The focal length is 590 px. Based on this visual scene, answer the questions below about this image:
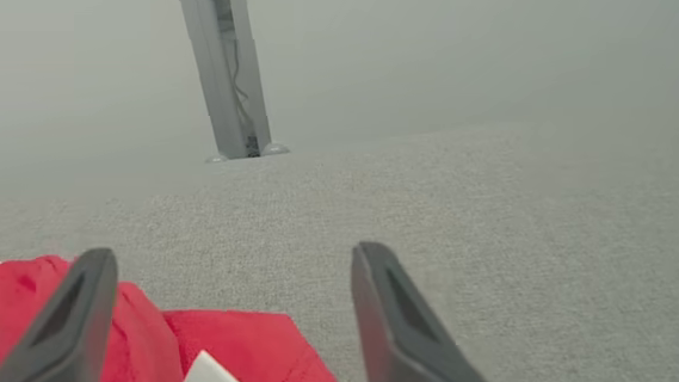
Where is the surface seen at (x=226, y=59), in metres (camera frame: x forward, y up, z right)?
(0.673, 0.152, -0.131)

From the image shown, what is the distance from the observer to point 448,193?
1.135 ft

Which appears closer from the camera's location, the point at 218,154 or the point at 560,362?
the point at 560,362

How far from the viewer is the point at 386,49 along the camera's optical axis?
675 millimetres

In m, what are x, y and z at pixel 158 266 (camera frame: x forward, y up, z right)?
(0.304, -0.041, -0.097)

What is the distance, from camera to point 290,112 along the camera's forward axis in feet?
2.328

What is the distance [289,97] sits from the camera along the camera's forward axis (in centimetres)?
69.8

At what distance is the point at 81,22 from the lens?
0.632m

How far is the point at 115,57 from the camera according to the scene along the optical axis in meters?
0.656

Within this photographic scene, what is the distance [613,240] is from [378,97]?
1.436ft

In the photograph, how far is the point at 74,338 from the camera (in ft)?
0.252

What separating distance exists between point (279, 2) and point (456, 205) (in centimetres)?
40.0

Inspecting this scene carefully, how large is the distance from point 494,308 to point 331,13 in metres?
0.468

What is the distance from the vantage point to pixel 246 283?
0.932ft

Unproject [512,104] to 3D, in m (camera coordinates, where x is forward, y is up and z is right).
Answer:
(0.711, 0.096, 0.189)

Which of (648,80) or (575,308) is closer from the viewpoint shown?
(575,308)

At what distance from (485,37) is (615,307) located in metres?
0.471

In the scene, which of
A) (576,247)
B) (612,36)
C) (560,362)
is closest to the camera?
(560,362)

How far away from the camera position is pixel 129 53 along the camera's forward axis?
0.655 m

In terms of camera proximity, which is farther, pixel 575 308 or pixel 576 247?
pixel 576 247

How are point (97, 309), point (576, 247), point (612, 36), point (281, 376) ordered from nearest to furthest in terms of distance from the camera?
point (97, 309)
point (281, 376)
point (576, 247)
point (612, 36)

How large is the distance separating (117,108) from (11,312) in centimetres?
52.1

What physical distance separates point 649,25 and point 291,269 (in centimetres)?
55.1
